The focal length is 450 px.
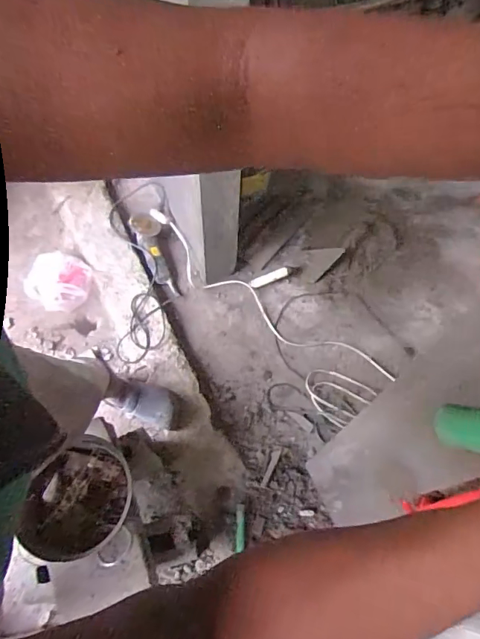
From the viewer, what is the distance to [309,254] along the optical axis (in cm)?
162.8

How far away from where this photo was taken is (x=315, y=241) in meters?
1.688

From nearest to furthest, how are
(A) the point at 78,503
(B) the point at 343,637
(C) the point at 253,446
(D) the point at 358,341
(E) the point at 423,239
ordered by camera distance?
(B) the point at 343,637
(A) the point at 78,503
(C) the point at 253,446
(D) the point at 358,341
(E) the point at 423,239

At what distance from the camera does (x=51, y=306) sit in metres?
1.531

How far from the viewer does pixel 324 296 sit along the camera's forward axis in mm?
1580

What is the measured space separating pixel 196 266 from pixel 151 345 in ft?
1.137

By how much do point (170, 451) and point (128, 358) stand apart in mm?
328

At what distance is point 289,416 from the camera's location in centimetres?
139.3

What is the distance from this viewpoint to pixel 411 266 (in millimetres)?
1643

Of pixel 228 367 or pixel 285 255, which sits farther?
pixel 285 255

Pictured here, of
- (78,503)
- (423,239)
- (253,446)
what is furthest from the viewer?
(423,239)

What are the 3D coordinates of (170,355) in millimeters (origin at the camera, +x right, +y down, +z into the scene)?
(-223, 114, 1425)

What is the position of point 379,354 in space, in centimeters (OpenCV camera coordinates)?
(45.8, 11.5, 146.3)

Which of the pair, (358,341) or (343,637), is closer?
(343,637)

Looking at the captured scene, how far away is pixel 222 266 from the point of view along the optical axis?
1.586 meters

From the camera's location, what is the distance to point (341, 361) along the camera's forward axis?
4.858 feet

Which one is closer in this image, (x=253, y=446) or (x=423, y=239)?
(x=253, y=446)

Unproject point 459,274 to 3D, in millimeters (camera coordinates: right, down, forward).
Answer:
(803, -163, 1621)

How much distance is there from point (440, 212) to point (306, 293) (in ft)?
2.140

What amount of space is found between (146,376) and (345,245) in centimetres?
85.1

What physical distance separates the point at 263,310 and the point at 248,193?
465 mm

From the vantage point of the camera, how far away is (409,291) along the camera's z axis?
1.584 m

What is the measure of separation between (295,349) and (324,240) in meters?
0.461
